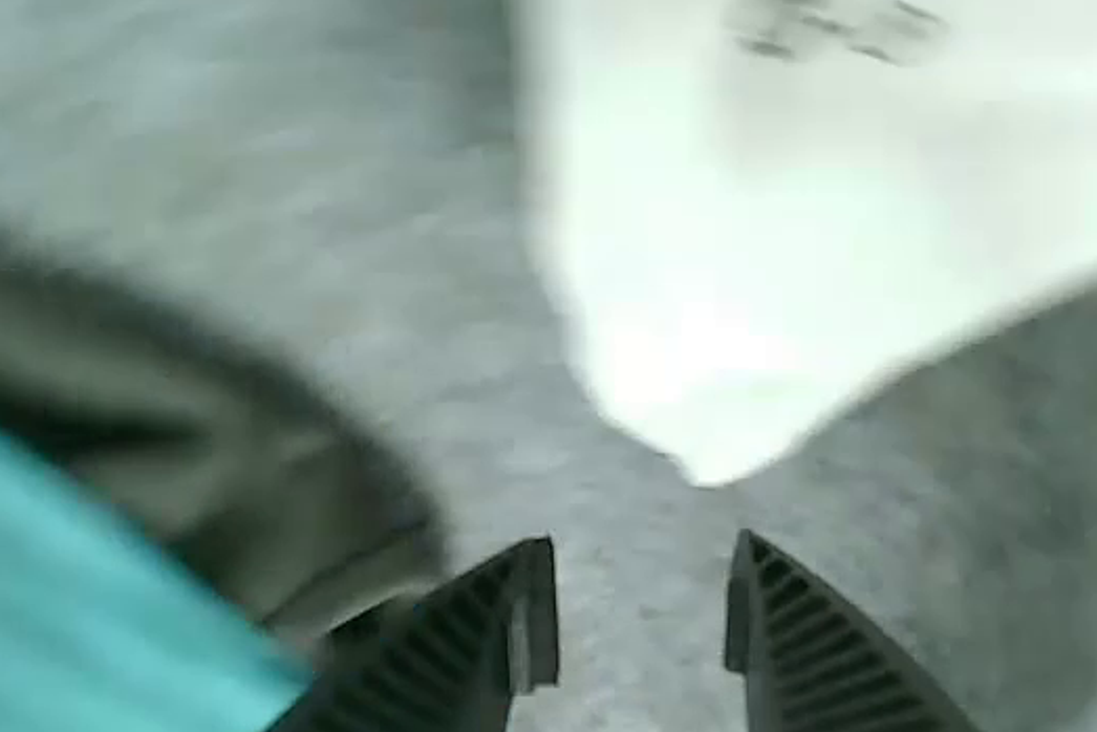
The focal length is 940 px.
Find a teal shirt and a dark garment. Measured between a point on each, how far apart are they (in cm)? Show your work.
Teal shirt: at (70, 657), depth ≈ 16.0 cm
Dark garment: at (177, 445), depth ≈ 17.5 cm
Difference in the image plane ≈ 3.7 cm
Depth difference = 17.5 - 16.0 = 1.5 cm
Straight-line distance = √(difference in the image plane² + depth difference²) = √(3.7² + 1.5²) = 4.0 cm
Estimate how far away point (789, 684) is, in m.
0.099
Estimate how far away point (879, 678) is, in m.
0.099
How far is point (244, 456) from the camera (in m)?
0.178
